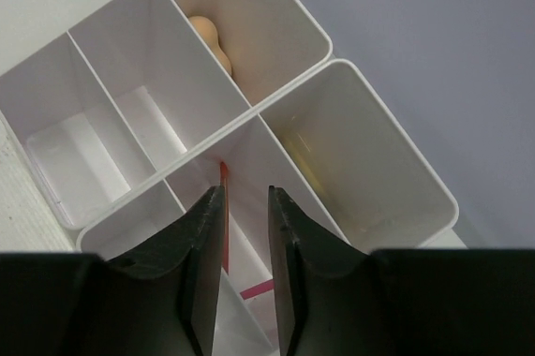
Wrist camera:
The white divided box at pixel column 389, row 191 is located 91mm from the end effector's fingertips.
